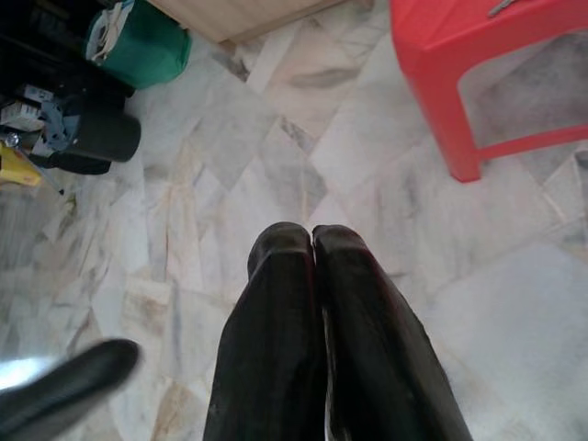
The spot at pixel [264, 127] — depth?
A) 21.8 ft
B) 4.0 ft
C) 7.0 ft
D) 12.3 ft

B

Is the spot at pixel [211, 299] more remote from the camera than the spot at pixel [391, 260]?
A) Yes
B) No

A

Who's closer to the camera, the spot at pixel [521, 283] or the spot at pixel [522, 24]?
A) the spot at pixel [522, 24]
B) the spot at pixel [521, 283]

A

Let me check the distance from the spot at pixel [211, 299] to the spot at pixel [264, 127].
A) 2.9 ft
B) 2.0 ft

B

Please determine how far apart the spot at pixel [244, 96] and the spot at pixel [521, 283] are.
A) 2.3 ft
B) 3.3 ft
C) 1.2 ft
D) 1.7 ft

B

